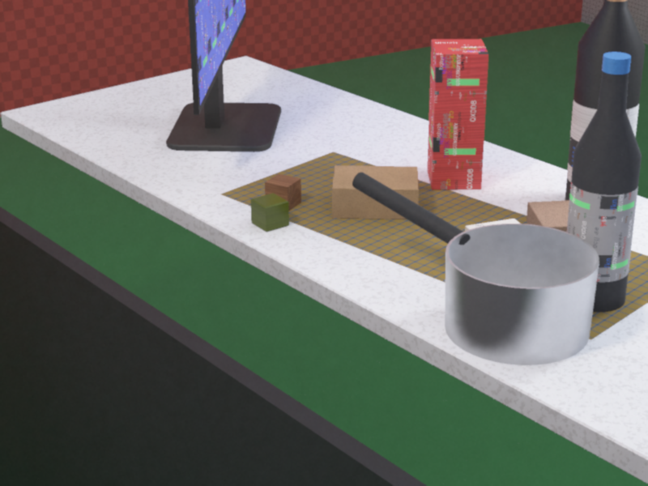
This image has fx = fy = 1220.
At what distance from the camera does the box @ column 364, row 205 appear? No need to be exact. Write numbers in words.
six feet
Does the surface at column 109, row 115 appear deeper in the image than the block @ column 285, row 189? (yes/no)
yes
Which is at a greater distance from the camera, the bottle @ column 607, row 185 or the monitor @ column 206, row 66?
the monitor
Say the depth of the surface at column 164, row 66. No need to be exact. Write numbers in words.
fifteen feet
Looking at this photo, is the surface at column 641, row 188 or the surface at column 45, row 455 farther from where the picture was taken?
the surface at column 641, row 188
